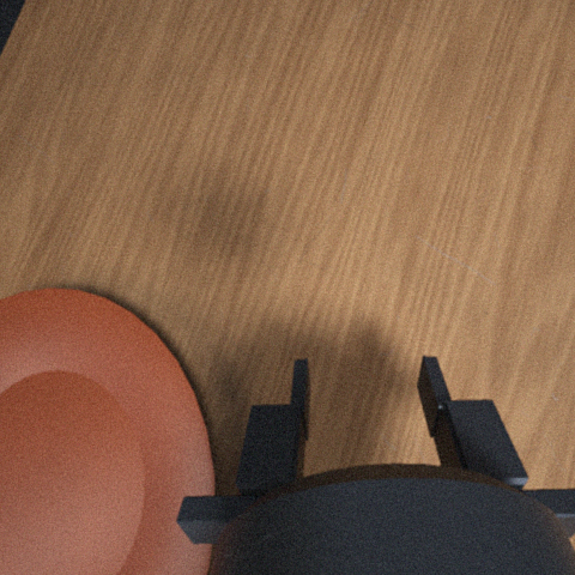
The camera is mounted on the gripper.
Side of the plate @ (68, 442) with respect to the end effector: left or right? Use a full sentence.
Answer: Measured against the claw, the plate @ (68, 442) lies left.
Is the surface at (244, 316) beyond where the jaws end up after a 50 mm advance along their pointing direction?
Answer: yes
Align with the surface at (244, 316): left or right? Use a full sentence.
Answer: To grasp the surface at (244, 316), the jaws have to slide left.
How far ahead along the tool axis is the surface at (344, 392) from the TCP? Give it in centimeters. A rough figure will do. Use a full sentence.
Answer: The gripper's remaining advance to be level with the surface at (344, 392) is 3 cm.
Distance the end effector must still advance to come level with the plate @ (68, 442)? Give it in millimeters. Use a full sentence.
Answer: In the gripper's forward direction, the gap from the tips to the plate @ (68, 442) measures 29 mm.
